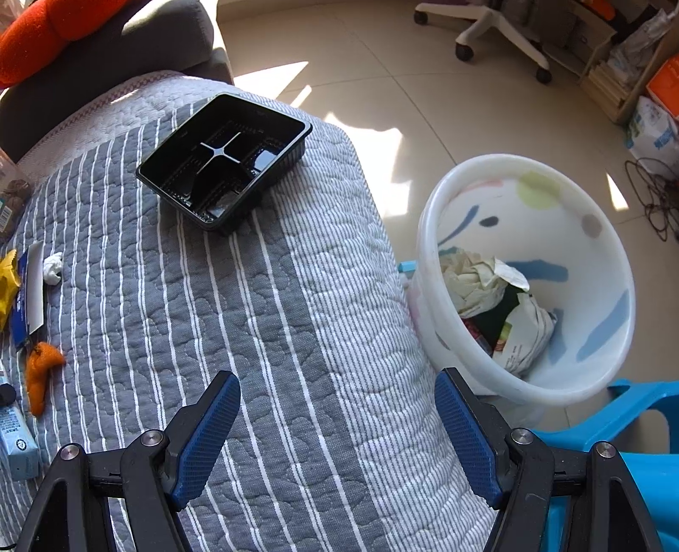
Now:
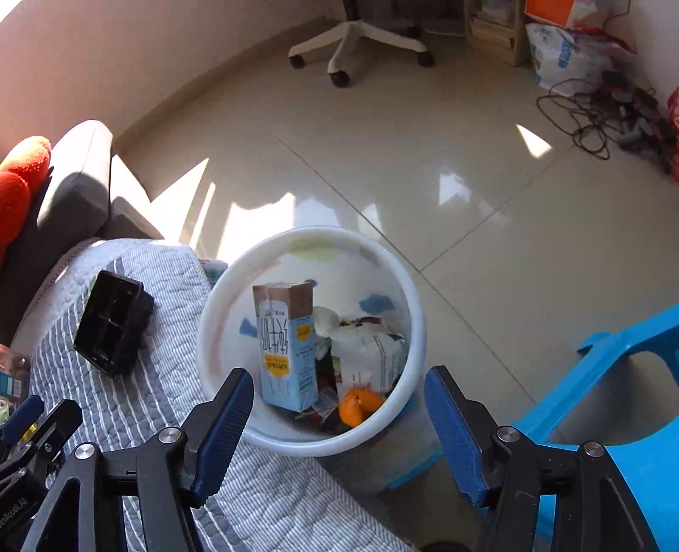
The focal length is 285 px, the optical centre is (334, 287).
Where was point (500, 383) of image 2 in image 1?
hidden
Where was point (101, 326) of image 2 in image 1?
[181, 162]
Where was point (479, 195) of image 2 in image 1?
hidden
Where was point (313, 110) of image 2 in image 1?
[430, 66]
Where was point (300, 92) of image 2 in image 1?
[418, 45]
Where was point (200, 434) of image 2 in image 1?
on the gripper
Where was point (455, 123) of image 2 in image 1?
[558, 145]
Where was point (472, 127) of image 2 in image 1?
[571, 156]
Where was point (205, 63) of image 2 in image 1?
out of view
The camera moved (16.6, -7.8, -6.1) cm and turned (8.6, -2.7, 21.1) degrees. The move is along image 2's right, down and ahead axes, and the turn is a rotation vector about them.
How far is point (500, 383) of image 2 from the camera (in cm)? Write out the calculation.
In image 1: hidden, so can't triangulate
Depth by eye: about 41.5 cm
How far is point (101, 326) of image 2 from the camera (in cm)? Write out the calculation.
In image 1: (181, 162)
Lens distortion: too large to triangulate
Depth by eye: about 29.3 cm
